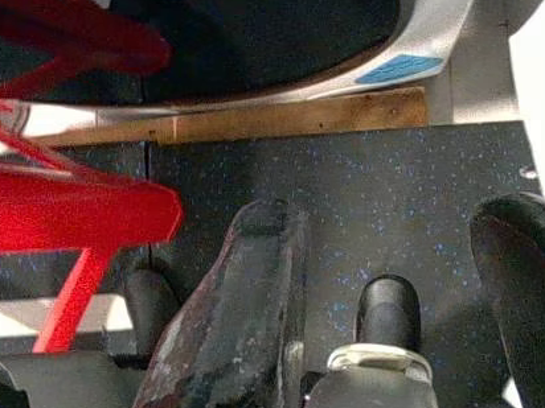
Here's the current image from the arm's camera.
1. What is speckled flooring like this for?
Cushioning and protecting the floor
2. please estimate depth for the dark floor at (x=414, y=180)
24.4 in.
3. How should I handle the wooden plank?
Carefully, watching for splinters
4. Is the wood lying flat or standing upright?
Lying flat
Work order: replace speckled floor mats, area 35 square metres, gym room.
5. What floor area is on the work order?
35 square metres
